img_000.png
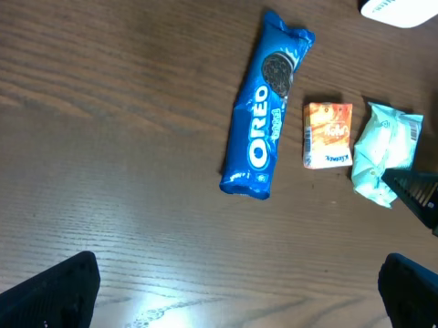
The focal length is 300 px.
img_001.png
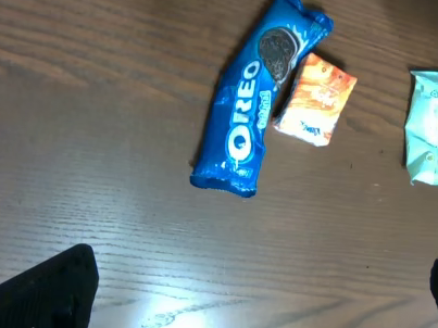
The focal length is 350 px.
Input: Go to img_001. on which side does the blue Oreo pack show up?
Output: Right.
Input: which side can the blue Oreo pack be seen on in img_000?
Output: Right.
